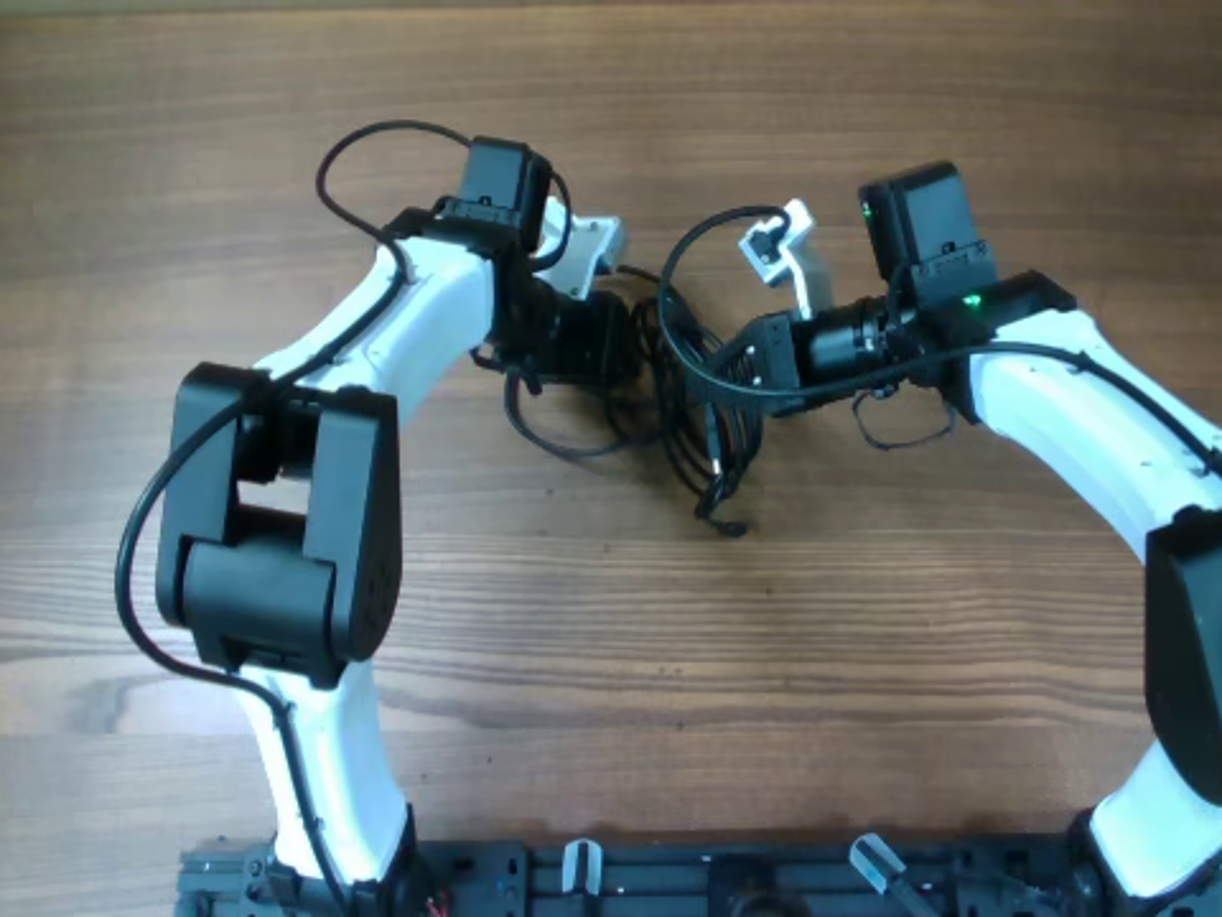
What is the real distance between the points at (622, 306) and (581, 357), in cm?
4.7
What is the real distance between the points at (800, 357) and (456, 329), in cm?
21.5
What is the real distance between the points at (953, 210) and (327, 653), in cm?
42.1
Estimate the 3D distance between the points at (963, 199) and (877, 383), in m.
0.13
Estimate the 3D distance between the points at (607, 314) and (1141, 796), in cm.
46.5
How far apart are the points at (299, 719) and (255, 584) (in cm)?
9.2
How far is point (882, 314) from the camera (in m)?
0.72
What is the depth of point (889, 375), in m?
0.73
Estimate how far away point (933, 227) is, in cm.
67.4
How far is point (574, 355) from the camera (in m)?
0.84
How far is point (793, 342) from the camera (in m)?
0.72
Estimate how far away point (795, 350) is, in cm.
72.2
